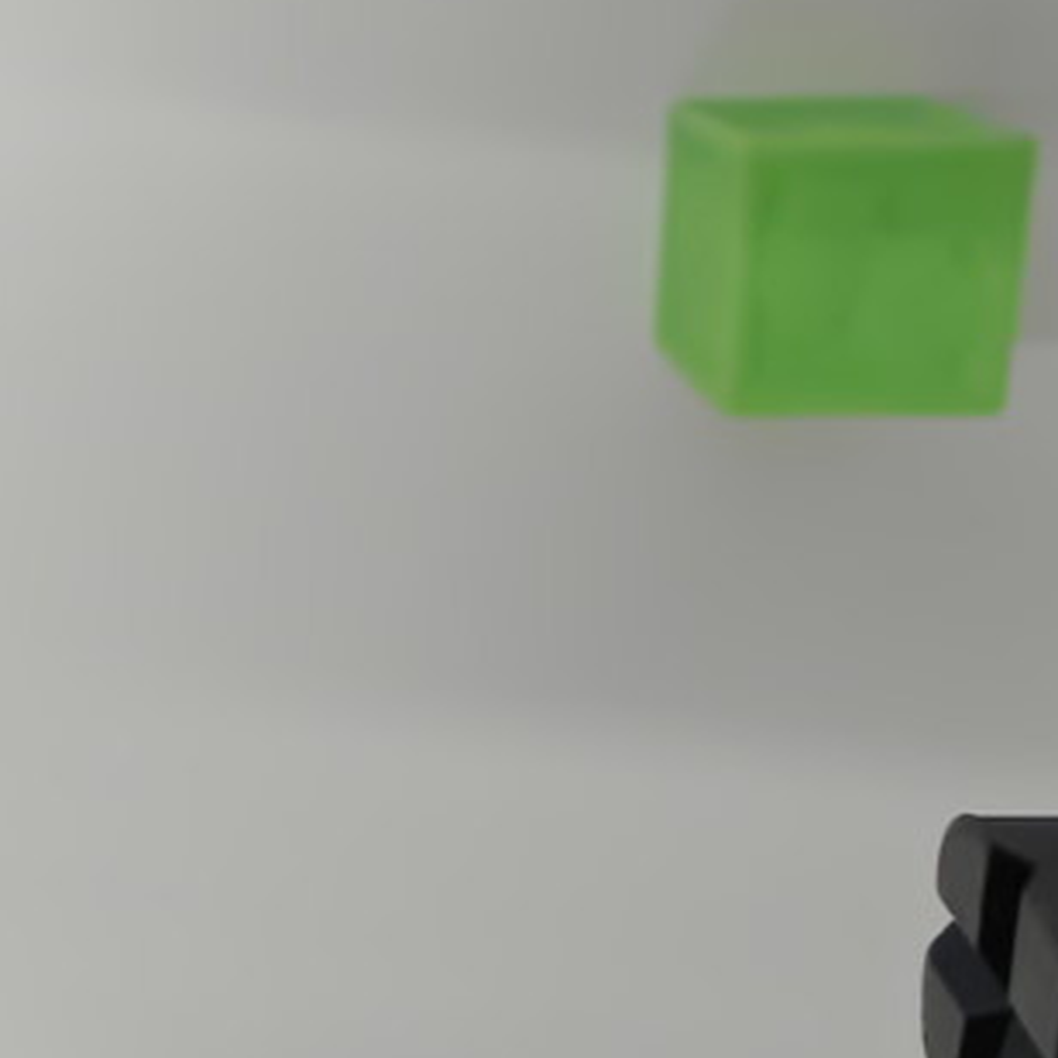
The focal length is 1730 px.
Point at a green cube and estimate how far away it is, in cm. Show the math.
Position in the image: (846, 231)
Endpoints: (664, 257), (1025, 257)
Apparent size = 1025 - 664 = 361 px
Real size: about 6.9 cm
Distance from the camera = focal length * real size / apparent size = 1730 * 6.9 / 361 = 33.1 cm
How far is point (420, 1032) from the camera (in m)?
0.429
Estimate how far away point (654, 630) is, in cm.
40.2
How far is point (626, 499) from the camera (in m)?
0.393
